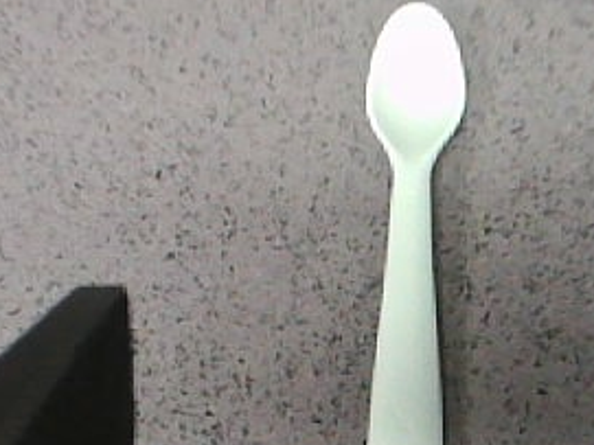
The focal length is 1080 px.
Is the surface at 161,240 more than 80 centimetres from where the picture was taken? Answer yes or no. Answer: No
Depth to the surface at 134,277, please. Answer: 37.3 centimetres
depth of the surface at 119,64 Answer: 39.5 centimetres
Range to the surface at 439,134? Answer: 35.4 centimetres
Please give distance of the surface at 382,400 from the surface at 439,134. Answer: 8.5 centimetres
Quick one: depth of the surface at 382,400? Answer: 34.0 centimetres
